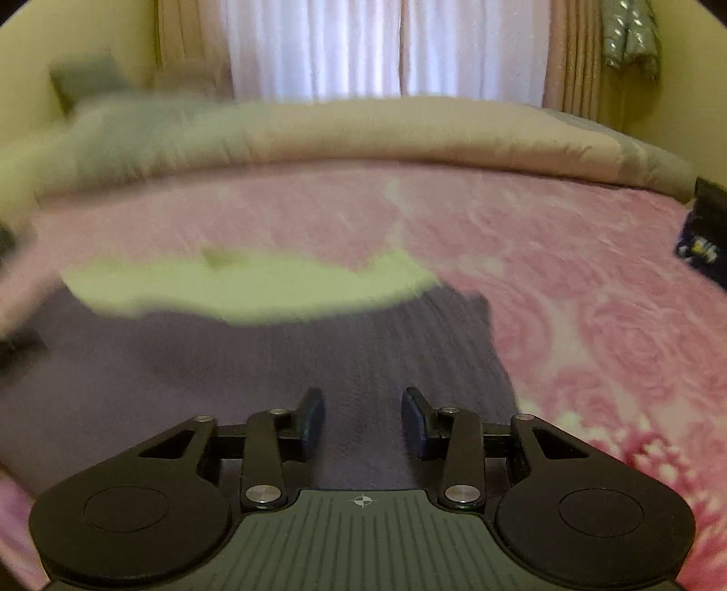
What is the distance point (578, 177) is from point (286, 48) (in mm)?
1571

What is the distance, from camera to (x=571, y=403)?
0.19 meters

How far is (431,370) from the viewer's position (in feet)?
0.50

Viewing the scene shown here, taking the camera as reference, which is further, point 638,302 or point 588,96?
point 588,96

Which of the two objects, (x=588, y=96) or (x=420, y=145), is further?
(x=588, y=96)

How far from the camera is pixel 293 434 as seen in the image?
0.09m

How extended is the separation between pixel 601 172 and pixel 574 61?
4.405 ft

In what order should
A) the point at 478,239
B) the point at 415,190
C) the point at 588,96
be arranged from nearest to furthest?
1. the point at 478,239
2. the point at 415,190
3. the point at 588,96

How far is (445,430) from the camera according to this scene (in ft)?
0.31

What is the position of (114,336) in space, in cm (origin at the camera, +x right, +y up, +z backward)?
(-17.8, -1.5, -19.7)

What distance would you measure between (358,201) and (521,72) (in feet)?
5.32

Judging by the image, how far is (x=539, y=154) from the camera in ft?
1.86

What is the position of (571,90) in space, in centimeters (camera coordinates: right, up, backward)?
(113.4, 122.5, -127.9)

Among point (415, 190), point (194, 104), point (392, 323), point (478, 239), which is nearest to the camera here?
point (392, 323)

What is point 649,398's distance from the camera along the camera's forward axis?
0.584ft

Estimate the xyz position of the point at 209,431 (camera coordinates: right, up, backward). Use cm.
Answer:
(-4.1, -3.1, -8.2)

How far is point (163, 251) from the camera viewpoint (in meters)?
0.39

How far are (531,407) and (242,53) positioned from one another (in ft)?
6.57

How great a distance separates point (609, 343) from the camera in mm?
225

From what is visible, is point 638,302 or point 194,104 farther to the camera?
point 194,104

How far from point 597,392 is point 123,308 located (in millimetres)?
364

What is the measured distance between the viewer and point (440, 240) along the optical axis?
1.221 feet

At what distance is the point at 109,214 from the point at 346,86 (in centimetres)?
141.7
